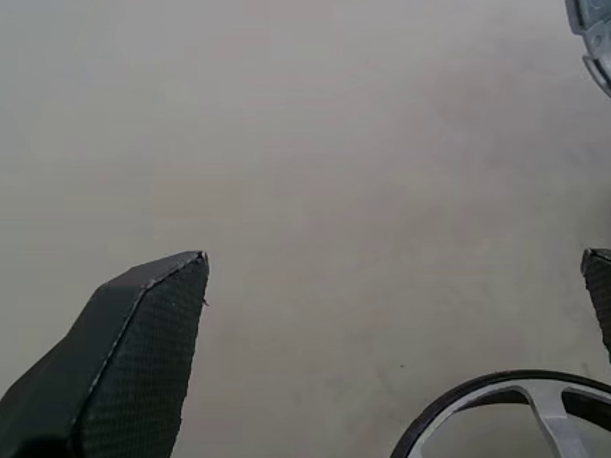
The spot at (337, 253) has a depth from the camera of 6 inches.
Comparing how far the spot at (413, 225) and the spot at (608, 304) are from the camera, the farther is the spot at (413, 225).
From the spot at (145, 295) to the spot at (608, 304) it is 3 inches.
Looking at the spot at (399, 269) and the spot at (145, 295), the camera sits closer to the spot at (145, 295).
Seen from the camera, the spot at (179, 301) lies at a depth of 3 inches.
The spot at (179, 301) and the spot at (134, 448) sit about 1 inch from each other.
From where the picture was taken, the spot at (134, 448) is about 3 inches away.
